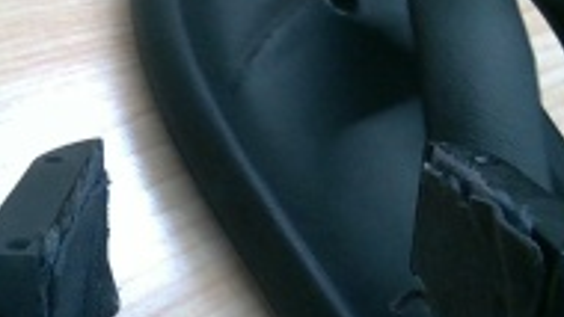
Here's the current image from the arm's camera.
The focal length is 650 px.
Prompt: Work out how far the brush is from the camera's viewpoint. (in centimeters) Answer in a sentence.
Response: The camera can't see the brush from here.

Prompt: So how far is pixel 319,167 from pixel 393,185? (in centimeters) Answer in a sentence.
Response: That's roughly 2.4 centimeters.

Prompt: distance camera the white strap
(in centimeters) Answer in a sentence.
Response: The camera can't see the white strap from here.

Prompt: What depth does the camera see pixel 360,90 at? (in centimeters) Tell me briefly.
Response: About 19.2 centimeters from the camera.

